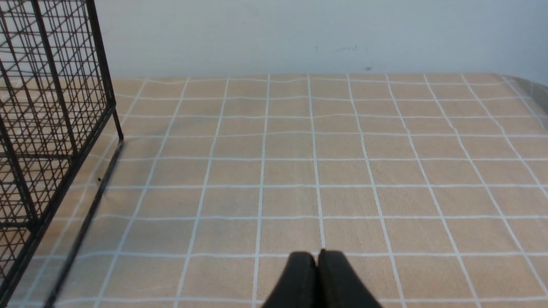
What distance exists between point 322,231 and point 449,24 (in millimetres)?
351

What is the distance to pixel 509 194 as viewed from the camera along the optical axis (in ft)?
1.326

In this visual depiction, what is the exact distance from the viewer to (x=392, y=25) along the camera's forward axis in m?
0.575

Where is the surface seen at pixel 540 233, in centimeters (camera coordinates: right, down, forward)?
(21.3, 6.4, 36.3)

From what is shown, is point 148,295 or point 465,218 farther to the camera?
point 465,218

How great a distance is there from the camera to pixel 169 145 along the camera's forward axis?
0.475 m

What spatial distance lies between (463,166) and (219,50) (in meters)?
0.325

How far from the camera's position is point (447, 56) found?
0.599 metres

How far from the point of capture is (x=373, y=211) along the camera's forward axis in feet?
1.270

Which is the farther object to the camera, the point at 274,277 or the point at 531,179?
the point at 531,179

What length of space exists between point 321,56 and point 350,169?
8.45 inches

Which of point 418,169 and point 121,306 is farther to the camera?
point 418,169

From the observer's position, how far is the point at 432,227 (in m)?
0.370

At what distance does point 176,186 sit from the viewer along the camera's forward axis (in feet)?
1.377

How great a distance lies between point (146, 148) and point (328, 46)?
26.3 centimetres

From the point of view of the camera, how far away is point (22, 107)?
20.95 inches

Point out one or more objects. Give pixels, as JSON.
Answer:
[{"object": "rack", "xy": [19, 141]}]

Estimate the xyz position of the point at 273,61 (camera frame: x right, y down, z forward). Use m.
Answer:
(0.000, -0.118, 0.603)
